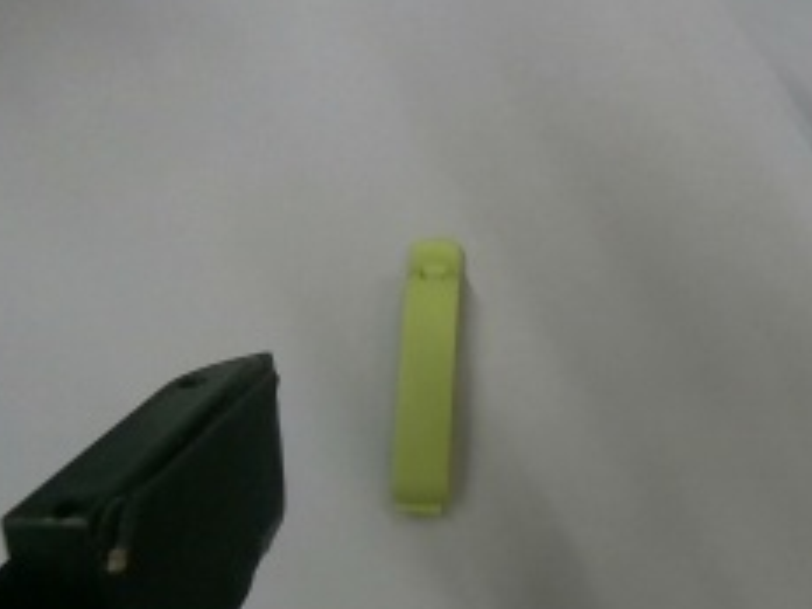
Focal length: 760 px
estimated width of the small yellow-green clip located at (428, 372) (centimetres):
1.4
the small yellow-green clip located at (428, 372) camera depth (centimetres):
17.6
